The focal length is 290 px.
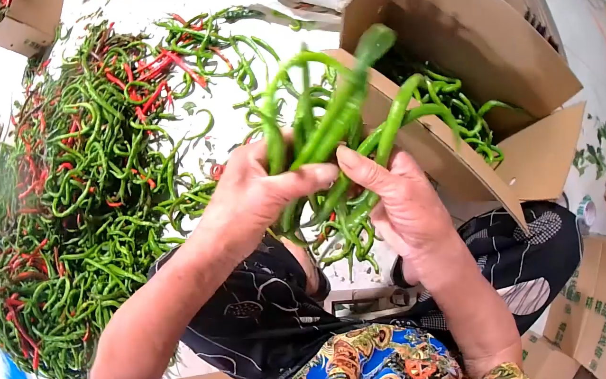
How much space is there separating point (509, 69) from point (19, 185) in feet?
4.05

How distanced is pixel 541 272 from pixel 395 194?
0.26 meters

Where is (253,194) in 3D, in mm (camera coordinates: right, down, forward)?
(-38, 4, 223)

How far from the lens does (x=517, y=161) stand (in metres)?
0.42

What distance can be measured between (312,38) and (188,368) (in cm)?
104.4

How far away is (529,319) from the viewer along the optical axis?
0.30 meters

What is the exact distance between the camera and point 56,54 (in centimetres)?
78.6

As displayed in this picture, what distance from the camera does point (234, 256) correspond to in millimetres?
232

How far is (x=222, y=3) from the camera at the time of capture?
72.6 centimetres

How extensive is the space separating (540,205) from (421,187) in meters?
0.28

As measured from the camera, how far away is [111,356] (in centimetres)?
19.6

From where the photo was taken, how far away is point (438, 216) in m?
0.22

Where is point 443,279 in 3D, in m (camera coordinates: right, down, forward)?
(0.137, 0.081, 0.245)

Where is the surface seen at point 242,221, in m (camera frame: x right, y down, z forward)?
(-0.046, 0.025, 0.219)

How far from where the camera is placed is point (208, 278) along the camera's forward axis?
230mm

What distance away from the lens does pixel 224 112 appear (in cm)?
72.0

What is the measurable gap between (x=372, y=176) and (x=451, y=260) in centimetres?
10.7
